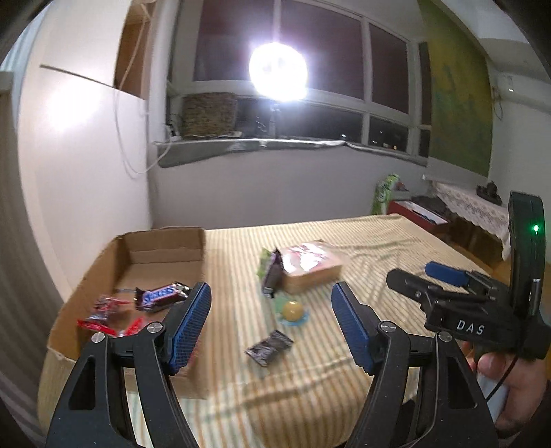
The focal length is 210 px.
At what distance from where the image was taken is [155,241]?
32.5cm

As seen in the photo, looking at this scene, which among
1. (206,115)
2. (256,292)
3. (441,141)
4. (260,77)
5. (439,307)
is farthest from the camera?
(206,115)

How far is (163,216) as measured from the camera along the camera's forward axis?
816mm

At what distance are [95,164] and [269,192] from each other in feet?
2.21

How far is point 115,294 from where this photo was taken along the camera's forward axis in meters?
0.24

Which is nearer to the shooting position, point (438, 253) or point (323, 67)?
point (438, 253)

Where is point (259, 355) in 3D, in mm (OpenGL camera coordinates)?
(-11, -129, -190)

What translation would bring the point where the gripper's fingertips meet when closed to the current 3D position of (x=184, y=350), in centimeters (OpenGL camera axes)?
(-3.5, -1.5, 5.9)

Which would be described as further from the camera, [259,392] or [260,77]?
[260,77]

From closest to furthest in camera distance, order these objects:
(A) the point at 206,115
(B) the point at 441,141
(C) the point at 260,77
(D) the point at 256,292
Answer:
(D) the point at 256,292
(C) the point at 260,77
(B) the point at 441,141
(A) the point at 206,115

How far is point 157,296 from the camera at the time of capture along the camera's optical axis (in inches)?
9.17

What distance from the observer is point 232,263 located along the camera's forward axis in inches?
13.87

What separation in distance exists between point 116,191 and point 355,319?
2.000ft

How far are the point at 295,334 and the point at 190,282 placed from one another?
0.555ft

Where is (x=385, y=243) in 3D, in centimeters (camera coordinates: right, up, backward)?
(25.4, -3.1, -42.3)

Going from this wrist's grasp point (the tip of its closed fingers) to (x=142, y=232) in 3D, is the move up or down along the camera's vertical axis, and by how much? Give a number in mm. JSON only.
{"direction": "up", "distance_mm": 30}

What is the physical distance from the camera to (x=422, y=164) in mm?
1035

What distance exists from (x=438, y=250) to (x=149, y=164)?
984 millimetres

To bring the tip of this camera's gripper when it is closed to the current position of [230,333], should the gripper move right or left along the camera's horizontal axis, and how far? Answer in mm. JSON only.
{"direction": "left", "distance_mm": 46}

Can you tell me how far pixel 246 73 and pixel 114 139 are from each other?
124.2 cm

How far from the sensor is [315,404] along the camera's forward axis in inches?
5.59

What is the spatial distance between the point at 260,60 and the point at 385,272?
0.91 m

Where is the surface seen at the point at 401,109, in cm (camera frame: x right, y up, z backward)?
(133.6, 122.2, -160.7)

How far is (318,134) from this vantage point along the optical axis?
1.57 metres

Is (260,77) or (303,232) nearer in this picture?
(303,232)

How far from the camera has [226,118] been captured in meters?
1.29

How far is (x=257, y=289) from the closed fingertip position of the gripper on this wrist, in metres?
0.17
